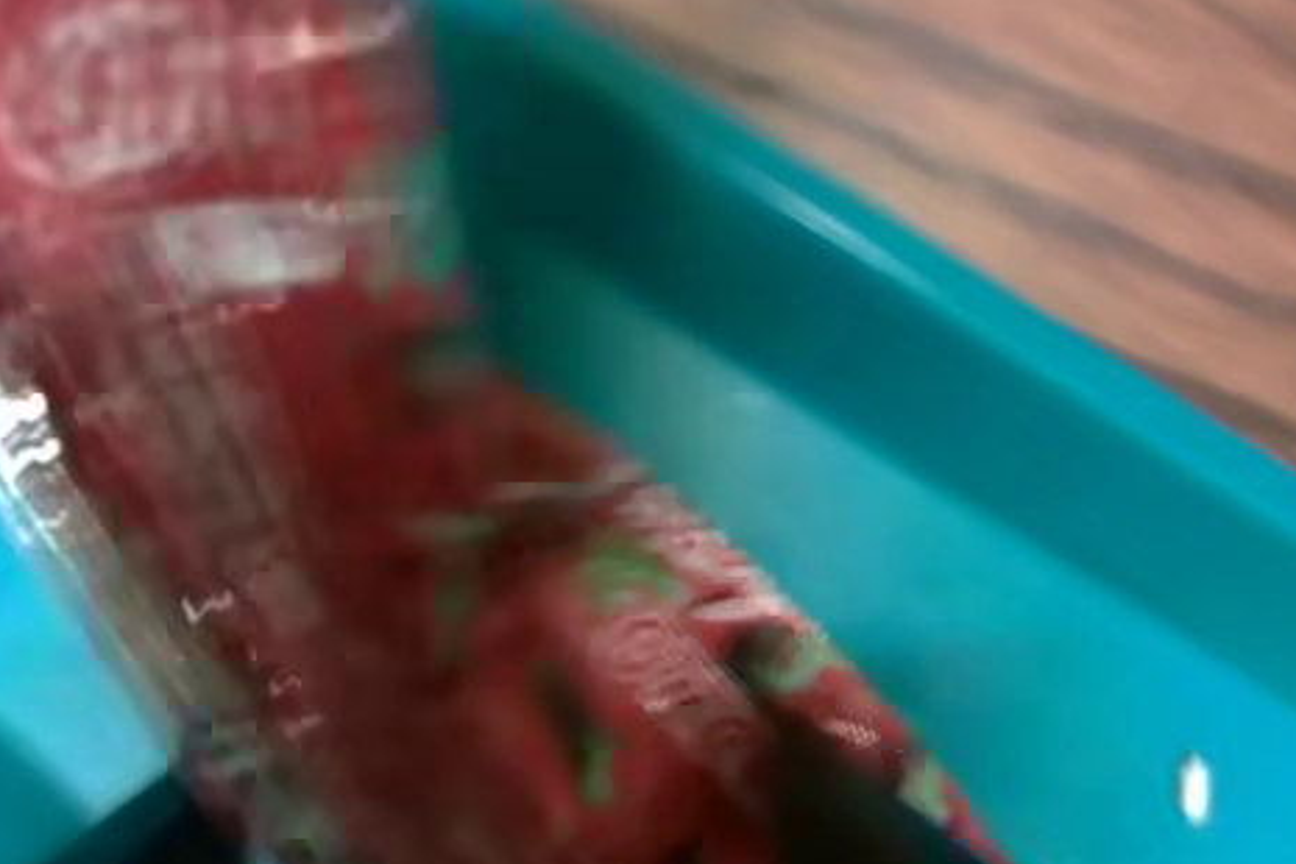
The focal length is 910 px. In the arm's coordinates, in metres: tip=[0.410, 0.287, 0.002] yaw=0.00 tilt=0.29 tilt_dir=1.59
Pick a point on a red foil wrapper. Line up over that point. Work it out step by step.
Red foil wrapper: pixel (472, 561)
Spot straight below the gripper: (514, 776)
Gap right in the image ≈ -0.004 m
Gap up in the image ≈ 0.026 m
Image right, in the arm's axes = (cos(yaw), sin(yaw)) = (cos(0.00), sin(0.00)) = (1.000, 0.000)
Image up, in the arm's axes = (-sin(yaw), cos(yaw)) = (0.000, 1.000)
Move = gap right * image right + gap up * image up = -0.004 * (1.000, 0.000) + 0.026 * (0.000, 1.000) = (-0.004, 0.026) m
Goal = tip + move = (0.410, 0.287) + (-0.004, 0.026) = (0.406, 0.313) m
Length of the move = sqrt((-0.004)^2 + 0.026^2) = 0.026 m
Already lined up (within 0.02 m)? 0.026 >= 0.02, so no
